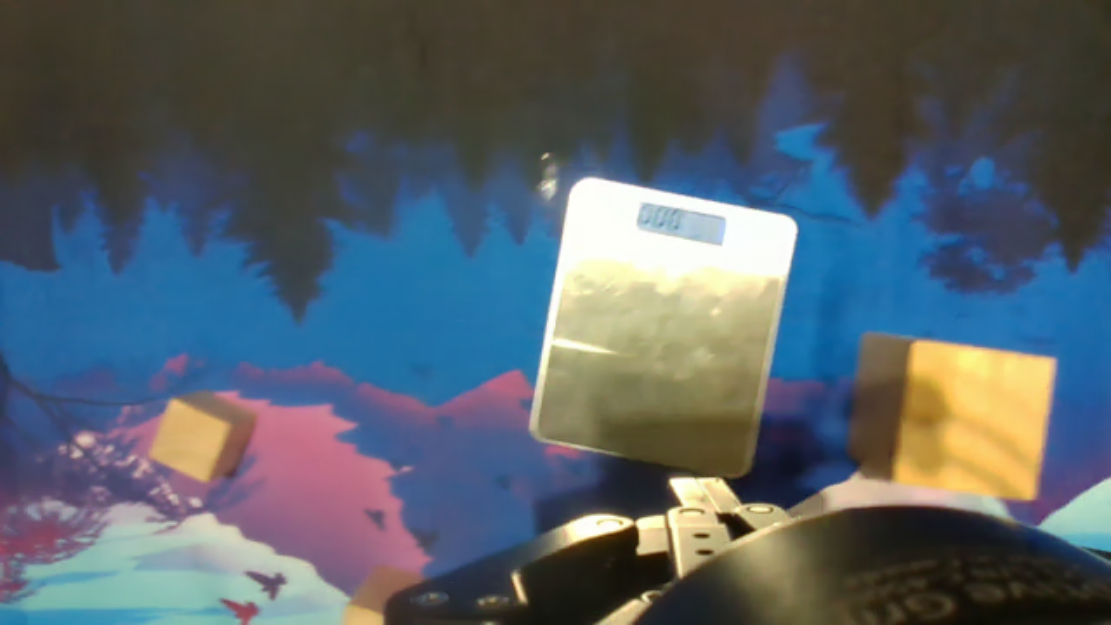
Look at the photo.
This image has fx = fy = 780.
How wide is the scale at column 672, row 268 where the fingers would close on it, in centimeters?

10.6cm

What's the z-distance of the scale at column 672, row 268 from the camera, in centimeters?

36.8cm

